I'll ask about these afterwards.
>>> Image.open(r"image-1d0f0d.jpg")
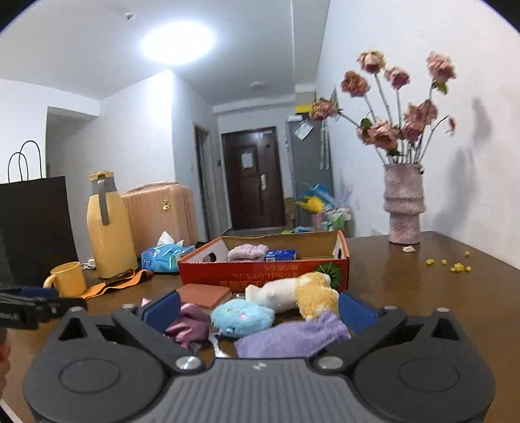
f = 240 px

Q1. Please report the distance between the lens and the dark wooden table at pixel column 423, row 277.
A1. approx. 15.8 in

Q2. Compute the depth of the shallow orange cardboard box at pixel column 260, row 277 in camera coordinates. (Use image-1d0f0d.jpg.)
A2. approx. 16.5 in

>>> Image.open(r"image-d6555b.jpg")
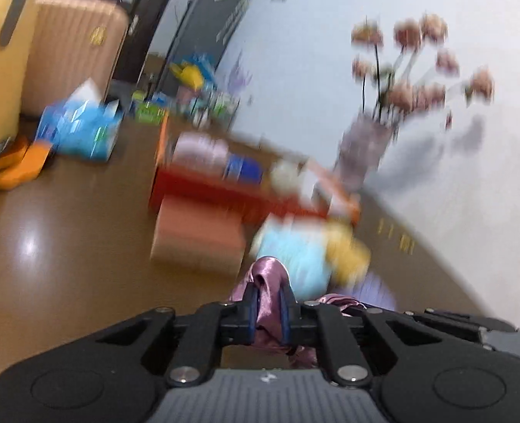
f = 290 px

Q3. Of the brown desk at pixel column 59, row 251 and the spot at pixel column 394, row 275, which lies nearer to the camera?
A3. the brown desk at pixel column 59, row 251

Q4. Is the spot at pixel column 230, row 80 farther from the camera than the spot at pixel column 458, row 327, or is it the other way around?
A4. the spot at pixel column 230, row 80

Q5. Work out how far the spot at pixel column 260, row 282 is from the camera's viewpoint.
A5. approx. 5.7 in

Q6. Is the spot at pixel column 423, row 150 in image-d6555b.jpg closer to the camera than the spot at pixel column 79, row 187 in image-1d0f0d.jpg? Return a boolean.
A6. true

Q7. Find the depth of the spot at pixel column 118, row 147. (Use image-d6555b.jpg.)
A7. approx. 17.9 in

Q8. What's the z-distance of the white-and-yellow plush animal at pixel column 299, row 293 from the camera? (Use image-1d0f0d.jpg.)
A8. approx. 13.3 in

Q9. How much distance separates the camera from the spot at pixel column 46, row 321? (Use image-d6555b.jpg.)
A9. approx. 6.5 in

